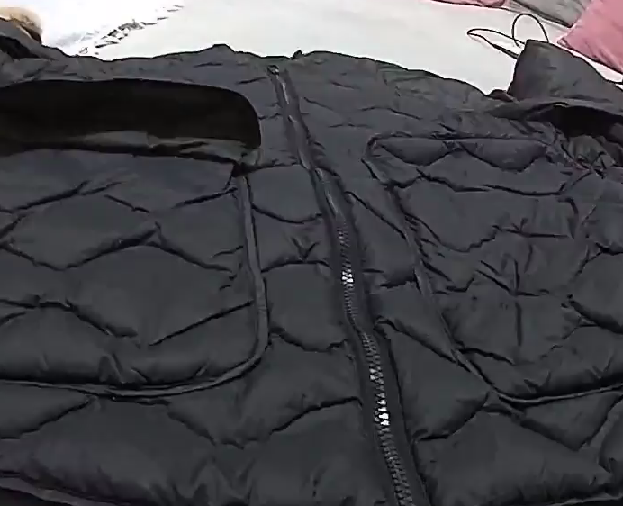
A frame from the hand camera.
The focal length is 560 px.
What's the spatial distance between point 149,107 and point 322,227? Give it in mm. No need to be exact.
Answer: 143 millimetres
Guess how far point 483,77 is from the lens. Give it in mm. No need to be exact.
Answer: 804 millimetres
If I'm looking through this camera, how far away is point 149,107? Give it in mm. No need to be exact.
Answer: 355 millimetres
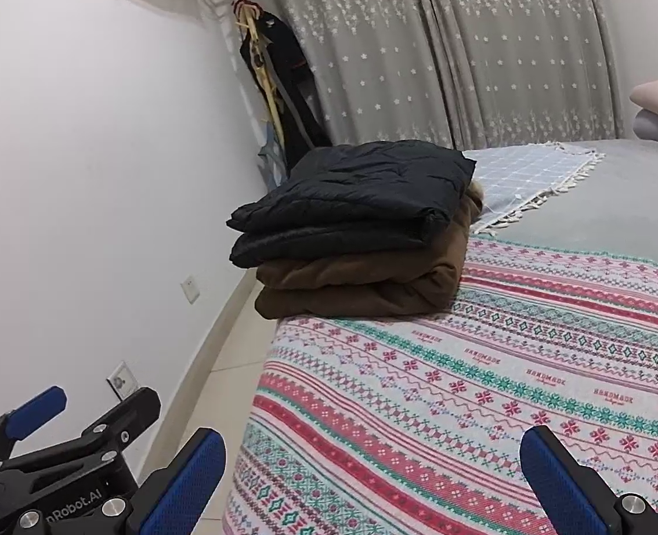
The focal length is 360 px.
What's the spatial distance between point 151,65 and point 246,506? Give it in mm. No need to be exact.
Answer: 1741 millimetres
Guess how far point 151,65 is from the lens. Give it in mm. No need to be exact.
Answer: 1321 millimetres
If I'm looking through this camera, how far away is point 494,42? Give it in mm. No need to be exact.
Answer: 1830 millimetres
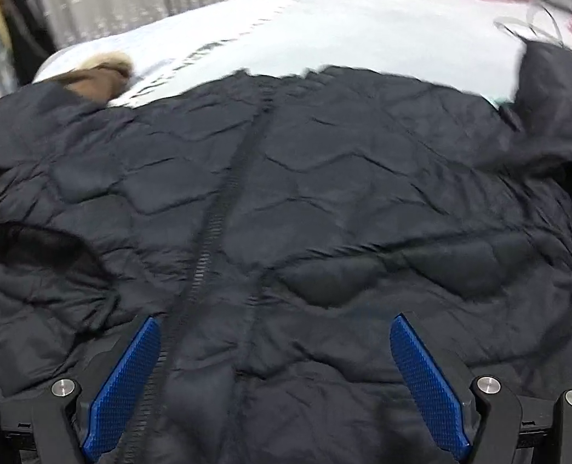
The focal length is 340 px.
What's the spatial distance between point 515,106 and point 522,155? Give it in mm. No need to be exact.
Answer: 114 millimetres
Guess how far point 499,289 is from the lens. Give it in mm. No need to be exact.
Answer: 171 millimetres
If I'm looking through this camera, how far away is point 515,106? Give it in mm. No need to be exact.
Answer: 282 millimetres
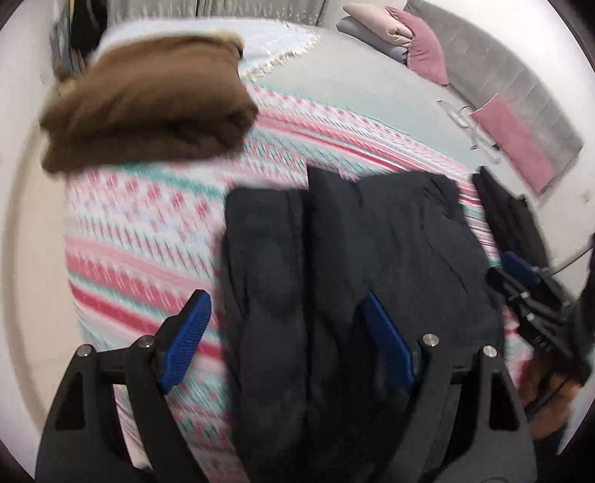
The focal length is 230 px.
What's the spatial distance between point 205,358 and point 220,359? Give it in mm. No need to be exact.
Answer: 11 millimetres
Guess how far point 205,135 is from the lens. Give it in mm. No need to be exact.
Answer: 222 millimetres
If I'm looking through this camera, how far away is point 101,306? Give it in mm. No need to be exact.
Answer: 129 millimetres
